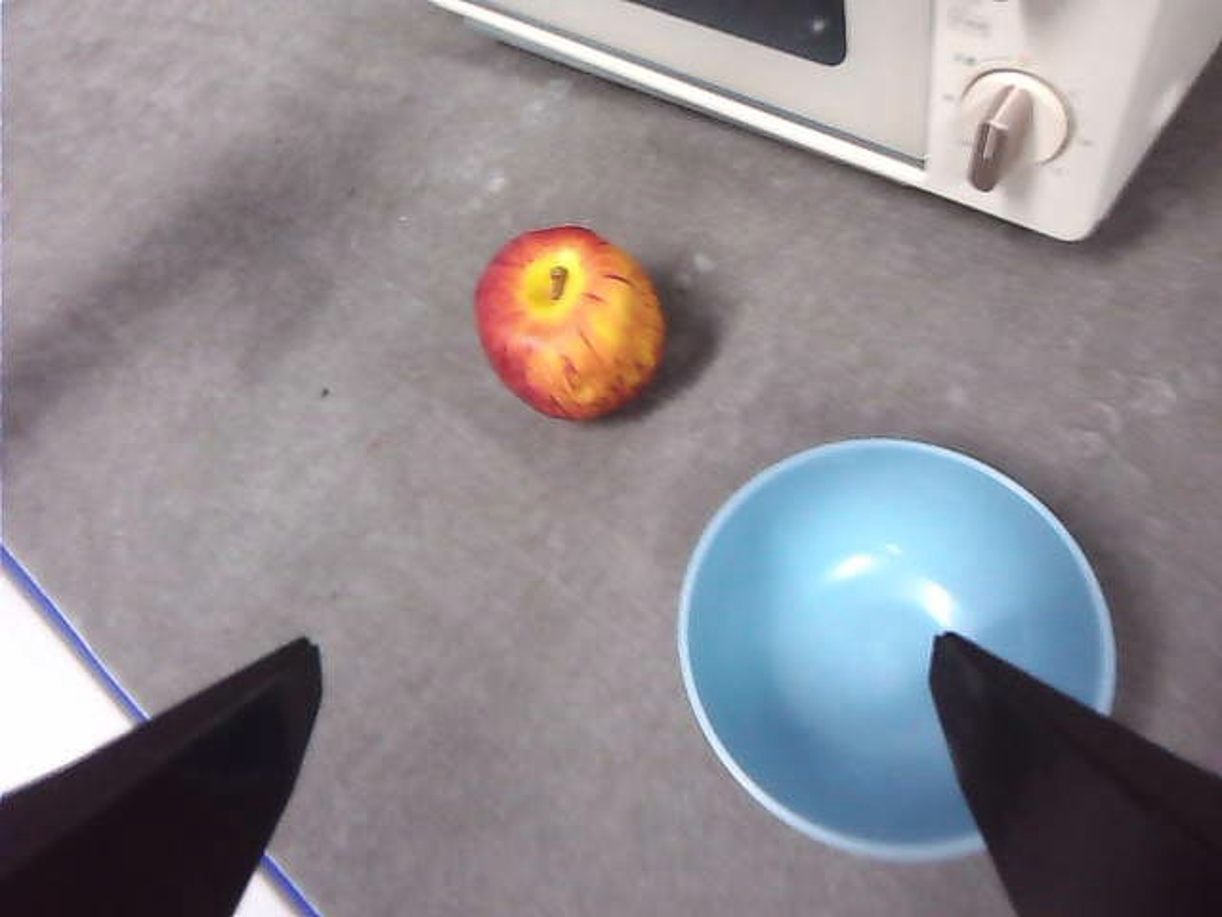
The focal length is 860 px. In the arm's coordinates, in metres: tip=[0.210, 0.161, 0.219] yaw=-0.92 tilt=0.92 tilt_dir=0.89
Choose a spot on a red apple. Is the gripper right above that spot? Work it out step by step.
Red apple: pixel (571, 319)
Spot straight below the gripper: (768, 799)
Error right in the picture: about -0.059 m
Error up in the picture: about 0.165 m
Picture right, in the arm's axes = (cos(yaw), sin(yaw)) = (cos(-0.92), sin(-0.92)) = (0.606, -0.796)
Picture up, in the arm's axes = (-sin(yaw), cos(yaw)) = (0.796, 0.606)
Move = error right * picture right + error up * picture up = -0.059 * (0.606, -0.796) + 0.165 * (0.796, 0.606) = (0.096, 0.147) m
New position = tip + move = (0.210, 0.161) + (0.096, 0.147) = (0.306, 0.308) m
Distance to move = sqrt(0.096^2 + 0.147^2) = 0.176 m
Lined up (within 0.02 m)? 0.176 >= 0.02, so no
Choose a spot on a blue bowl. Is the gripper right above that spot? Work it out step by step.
Blue bowl: pixel (894, 639)
Spot straight below the gripper: (768, 799)
Error right in the picture: about 0.041 m
Error up in the picture: about 0.058 m
Picture right, in the arm's axes = (cos(yaw), sin(yaw)) = (cos(-0.92), sin(-0.92)) = (0.606, -0.796)
Picture up, in the arm's axes = (-sin(yaw), cos(yaw)) = (0.796, 0.606)
Move = error right * picture right + error up * picture up = 0.041 * (0.606, -0.796) + 0.058 * (0.796, 0.606) = (0.071, 0.003) m
New position = tip + move = (0.210, 0.161) + (0.071, 0.003) = (0.281, 0.164) m
Distance to move = sqrt(0.071^2 + 0.003^2) = 0.071 m
Lined up (within 0.02 m)? 0.071 >= 0.02, so no
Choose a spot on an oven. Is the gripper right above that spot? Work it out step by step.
Oven: pixel (898, 77)
Spot straight below the gripper: (768, 799)
Error right in the picture: about 0.067 m
Error up in the picture: about 0.235 m
Picture right, in the arm's axes = (cos(yaw), sin(yaw)) = (cos(-0.92), sin(-0.92)) = (0.606, -0.796)
Picture up, in the arm's axes = (-sin(yaw), cos(yaw)) = (0.796, 0.606)
Move = error right * picture right + error up * picture up = 0.067 * (0.606, -0.796) + 0.235 * (0.796, 0.606) = (0.228, 0.089) m
New position = tip + move = (0.210, 0.161) + (0.228, 0.089) = (0.438, 0.250) m
Distance to move = sqrt(0.228^2 + 0.089^2) = 0.245 m
Lined up (within 0.02 m)? 0.245 >= 0.02, so no
